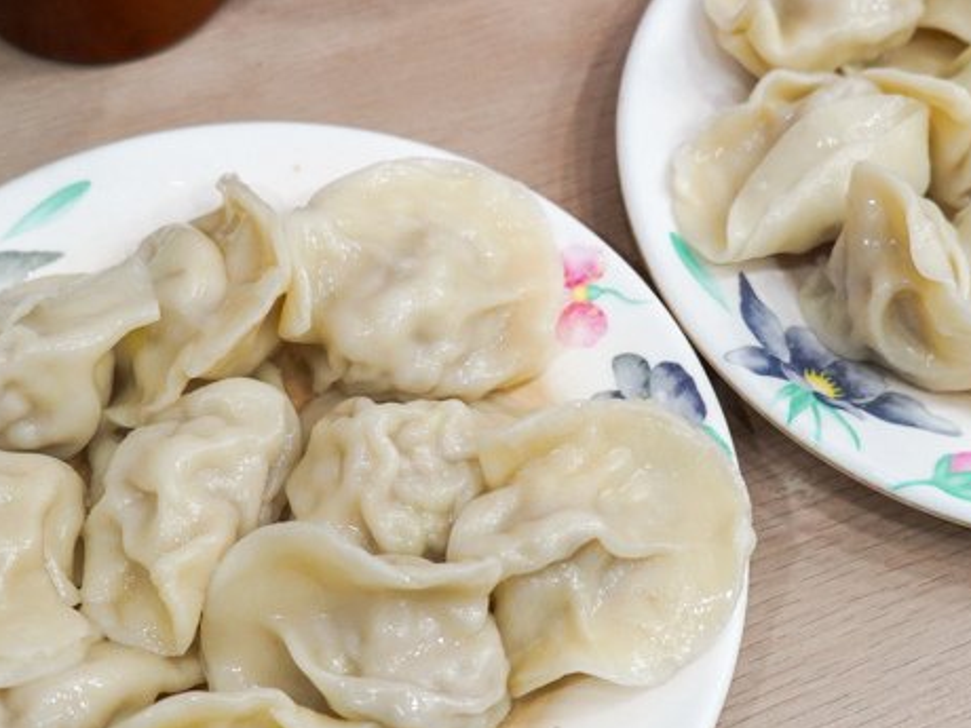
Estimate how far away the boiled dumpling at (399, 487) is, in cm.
34.1
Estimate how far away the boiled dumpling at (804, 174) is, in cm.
39.3
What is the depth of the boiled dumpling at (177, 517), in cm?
33.2
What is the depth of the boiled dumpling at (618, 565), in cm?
33.0
